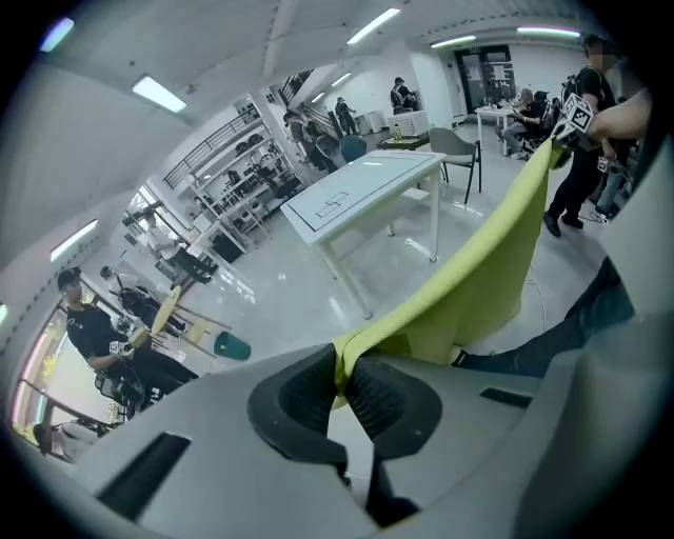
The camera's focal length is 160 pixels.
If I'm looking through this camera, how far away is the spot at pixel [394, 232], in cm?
Around 175 centimeters.
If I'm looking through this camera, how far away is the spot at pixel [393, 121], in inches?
It's roughly 65 inches from the lens.
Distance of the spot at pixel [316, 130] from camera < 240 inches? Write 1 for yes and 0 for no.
1
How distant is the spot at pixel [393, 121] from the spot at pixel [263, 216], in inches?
Close to 145 inches.
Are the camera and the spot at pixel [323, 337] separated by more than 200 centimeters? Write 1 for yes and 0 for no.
0
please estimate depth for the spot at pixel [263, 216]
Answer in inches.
The camera is 158 inches from the spot at pixel [263, 216].
